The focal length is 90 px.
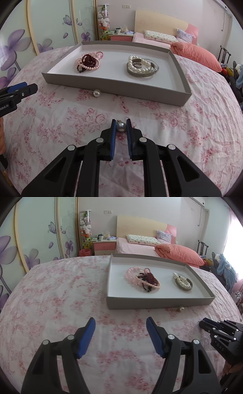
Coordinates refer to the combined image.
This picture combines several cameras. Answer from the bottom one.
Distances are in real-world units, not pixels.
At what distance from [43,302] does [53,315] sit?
0.063m

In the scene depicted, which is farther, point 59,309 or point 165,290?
point 165,290

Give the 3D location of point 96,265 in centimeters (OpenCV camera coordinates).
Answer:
(-8.5, -10.6, 30.1)

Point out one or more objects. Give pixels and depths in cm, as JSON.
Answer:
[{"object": "grey tray", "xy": [159, 301], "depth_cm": 16.6}, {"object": "pink floral cloth", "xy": [61, 291], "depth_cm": 20.6}]

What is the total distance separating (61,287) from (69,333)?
0.137m

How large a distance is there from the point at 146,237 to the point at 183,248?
0.910 m

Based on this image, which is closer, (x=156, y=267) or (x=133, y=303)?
(x=133, y=303)

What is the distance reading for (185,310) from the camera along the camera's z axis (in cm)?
18.6

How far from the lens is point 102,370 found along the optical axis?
0.101 meters

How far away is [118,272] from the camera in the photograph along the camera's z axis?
270 millimetres

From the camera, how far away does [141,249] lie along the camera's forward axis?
1318 millimetres

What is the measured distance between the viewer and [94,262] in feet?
1.040

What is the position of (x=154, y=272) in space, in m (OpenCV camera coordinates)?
(0.109, -0.077, 0.286)

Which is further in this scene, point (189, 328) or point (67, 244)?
point (67, 244)

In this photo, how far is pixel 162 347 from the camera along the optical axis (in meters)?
0.065

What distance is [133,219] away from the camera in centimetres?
148.5

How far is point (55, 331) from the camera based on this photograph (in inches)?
5.24

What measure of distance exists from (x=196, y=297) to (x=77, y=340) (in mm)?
315
